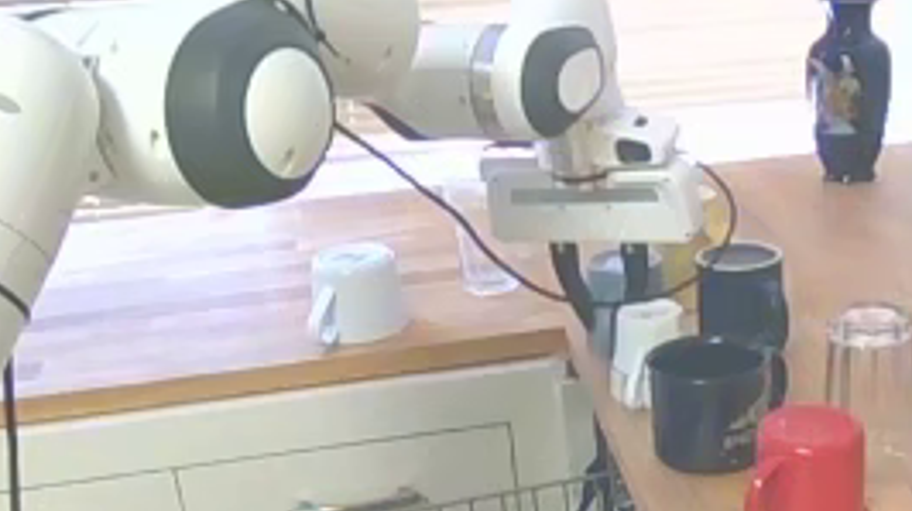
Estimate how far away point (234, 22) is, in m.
0.69
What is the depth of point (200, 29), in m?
0.68
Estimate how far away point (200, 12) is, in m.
0.70
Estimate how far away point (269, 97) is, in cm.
68.1
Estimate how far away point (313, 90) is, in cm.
70.4
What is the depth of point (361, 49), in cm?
83.1
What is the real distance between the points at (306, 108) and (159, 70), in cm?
7.4
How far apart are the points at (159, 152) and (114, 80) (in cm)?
4.3
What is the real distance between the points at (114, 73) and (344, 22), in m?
0.16
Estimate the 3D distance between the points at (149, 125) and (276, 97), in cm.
6.6
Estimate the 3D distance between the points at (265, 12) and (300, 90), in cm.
4.9
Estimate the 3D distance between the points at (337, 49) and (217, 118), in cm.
16.4
